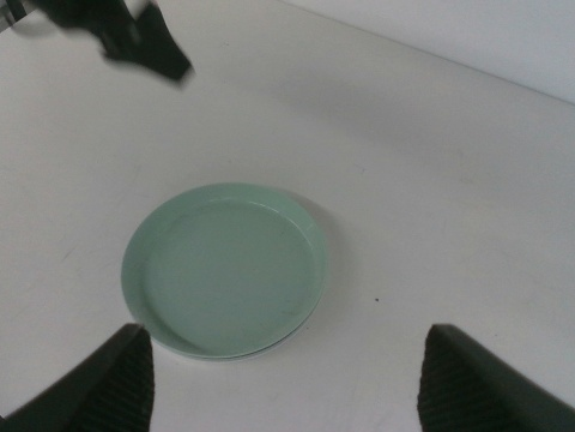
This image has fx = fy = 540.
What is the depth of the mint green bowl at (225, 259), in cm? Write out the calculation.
Physical size ≈ 18.3 cm
Edge pixels: (122, 271), (325, 271)
Size in pixels = 325 − 122 = 203 px
Distance = focal length × physical size ÷ size in pixels = 540 × 18.3 ÷ 203 = 48.7 cm
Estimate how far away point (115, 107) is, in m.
0.652
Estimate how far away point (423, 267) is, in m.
0.494
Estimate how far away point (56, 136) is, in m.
0.632
